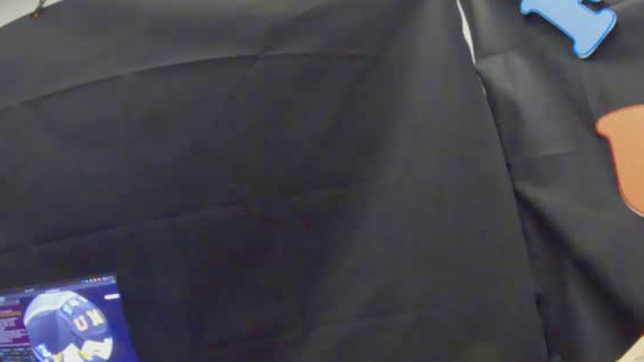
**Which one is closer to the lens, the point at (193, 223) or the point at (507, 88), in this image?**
point at (193, 223)

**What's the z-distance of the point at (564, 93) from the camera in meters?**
0.821

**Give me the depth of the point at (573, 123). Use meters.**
0.797

